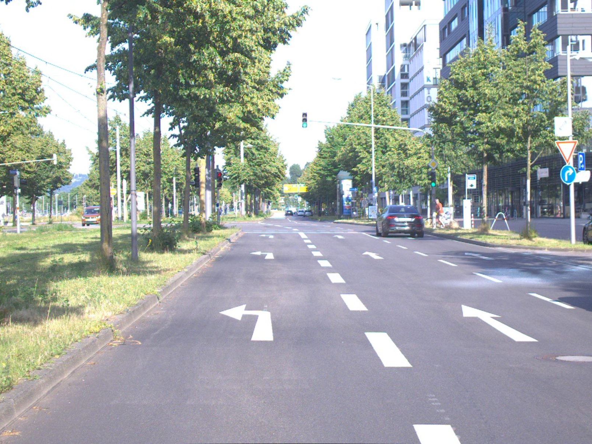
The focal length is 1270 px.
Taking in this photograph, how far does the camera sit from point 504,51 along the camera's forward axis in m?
53.1

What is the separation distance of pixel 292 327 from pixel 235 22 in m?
9.24

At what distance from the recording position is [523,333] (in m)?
14.8

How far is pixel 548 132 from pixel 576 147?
5102mm

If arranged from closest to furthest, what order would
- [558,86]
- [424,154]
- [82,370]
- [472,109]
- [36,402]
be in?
1. [36,402]
2. [82,370]
3. [558,86]
4. [472,109]
5. [424,154]

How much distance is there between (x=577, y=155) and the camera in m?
40.2

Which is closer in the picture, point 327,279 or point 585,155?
point 327,279

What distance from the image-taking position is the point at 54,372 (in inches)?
404

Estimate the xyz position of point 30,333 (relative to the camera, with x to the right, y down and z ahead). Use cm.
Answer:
(-273, 113, 1299)

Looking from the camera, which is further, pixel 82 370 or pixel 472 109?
pixel 472 109

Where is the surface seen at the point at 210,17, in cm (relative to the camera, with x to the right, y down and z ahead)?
(-155, -367, 2289)

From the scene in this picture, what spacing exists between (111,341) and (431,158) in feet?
198

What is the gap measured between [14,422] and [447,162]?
197 feet

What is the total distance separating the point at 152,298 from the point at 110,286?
2320 mm

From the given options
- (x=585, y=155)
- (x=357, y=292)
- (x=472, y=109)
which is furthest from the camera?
(x=472, y=109)

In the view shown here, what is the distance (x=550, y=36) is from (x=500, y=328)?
30.0m

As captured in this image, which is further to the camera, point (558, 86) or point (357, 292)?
point (558, 86)

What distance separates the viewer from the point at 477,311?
17.9 metres

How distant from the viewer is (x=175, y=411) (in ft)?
30.2

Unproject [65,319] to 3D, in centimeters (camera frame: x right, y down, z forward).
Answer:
(-262, 110, 1441)

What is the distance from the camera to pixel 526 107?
44441mm

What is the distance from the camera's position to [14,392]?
907 cm

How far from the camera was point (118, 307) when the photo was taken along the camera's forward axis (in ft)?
52.0
